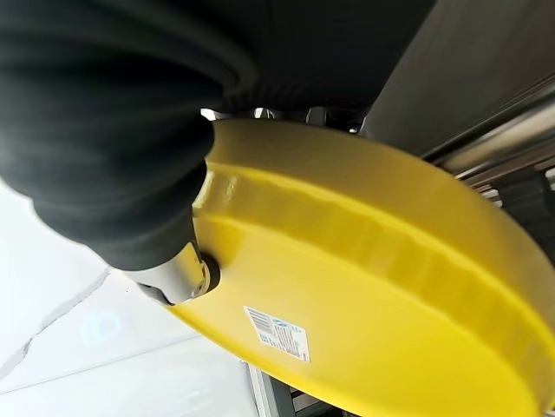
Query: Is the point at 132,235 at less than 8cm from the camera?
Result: Yes
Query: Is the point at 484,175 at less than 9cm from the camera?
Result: No
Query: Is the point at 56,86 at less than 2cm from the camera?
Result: No
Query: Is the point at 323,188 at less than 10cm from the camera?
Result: Yes
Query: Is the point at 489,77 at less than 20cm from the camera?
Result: Yes
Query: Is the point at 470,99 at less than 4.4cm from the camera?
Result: No
